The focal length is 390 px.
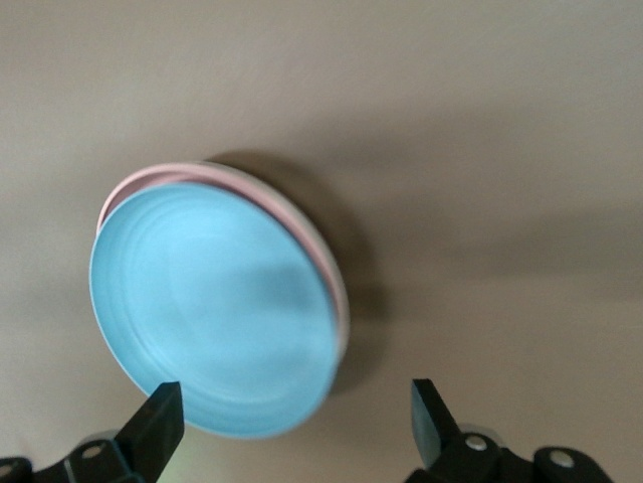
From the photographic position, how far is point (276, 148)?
0.249 m

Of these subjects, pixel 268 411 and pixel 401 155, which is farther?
pixel 268 411

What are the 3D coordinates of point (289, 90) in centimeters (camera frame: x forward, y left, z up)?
(23.1, 2.0, 9.1)

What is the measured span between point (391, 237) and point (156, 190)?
150 mm

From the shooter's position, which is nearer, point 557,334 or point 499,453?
point 499,453

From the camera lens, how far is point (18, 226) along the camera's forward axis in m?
0.378

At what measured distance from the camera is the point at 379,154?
0.745ft

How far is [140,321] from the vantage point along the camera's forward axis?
0.308 metres

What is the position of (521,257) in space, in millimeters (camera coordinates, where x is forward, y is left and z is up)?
(218, -112, -8)

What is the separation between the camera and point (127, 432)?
0.115 meters

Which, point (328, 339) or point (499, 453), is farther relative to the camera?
point (328, 339)

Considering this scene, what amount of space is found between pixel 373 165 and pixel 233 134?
0.316ft

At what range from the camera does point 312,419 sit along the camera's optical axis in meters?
0.320

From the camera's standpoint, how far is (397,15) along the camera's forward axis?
193mm

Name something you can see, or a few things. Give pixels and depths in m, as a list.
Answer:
- blue plate [212, 313]: 0.289 m
- pink plate [142, 181]: 0.254 m

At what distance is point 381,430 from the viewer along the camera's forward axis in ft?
0.966

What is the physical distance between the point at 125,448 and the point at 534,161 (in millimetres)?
212

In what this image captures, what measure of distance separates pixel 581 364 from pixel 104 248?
0.318 metres
